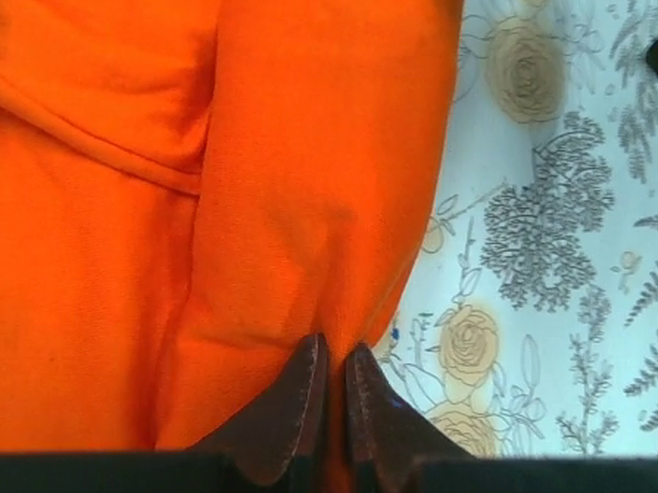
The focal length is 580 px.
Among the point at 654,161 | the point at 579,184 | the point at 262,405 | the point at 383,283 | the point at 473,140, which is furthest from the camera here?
the point at 654,161

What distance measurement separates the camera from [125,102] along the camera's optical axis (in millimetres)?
150

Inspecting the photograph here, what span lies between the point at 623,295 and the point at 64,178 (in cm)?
21.6

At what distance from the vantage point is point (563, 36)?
0.232m

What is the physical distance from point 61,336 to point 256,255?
0.177 ft

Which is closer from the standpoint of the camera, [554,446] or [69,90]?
[69,90]

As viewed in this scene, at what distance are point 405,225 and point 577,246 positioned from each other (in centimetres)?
11.9

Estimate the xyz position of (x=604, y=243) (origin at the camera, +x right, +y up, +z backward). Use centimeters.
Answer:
(11.4, 0.1, -23.6)

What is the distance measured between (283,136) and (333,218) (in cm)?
2.3

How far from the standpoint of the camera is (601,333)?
233mm

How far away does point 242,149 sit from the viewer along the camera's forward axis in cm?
14.0

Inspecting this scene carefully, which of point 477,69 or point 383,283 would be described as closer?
point 383,283

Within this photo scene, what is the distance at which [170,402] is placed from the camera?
0.142m

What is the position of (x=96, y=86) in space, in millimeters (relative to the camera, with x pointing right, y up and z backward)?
(-58, 40, -147)

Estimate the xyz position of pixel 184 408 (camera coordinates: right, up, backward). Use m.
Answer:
(-0.035, -0.040, -0.140)

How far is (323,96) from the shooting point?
0.461 feet

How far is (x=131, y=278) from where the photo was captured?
0.493 ft

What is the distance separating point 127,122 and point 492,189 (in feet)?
0.422

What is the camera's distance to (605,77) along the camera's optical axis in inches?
9.49

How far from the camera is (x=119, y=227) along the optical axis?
0.150 metres

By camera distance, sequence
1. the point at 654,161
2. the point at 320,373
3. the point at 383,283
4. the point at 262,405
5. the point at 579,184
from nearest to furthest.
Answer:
the point at 262,405
the point at 320,373
the point at 383,283
the point at 579,184
the point at 654,161

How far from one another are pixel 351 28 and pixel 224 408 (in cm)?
9.7

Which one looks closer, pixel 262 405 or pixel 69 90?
pixel 262 405
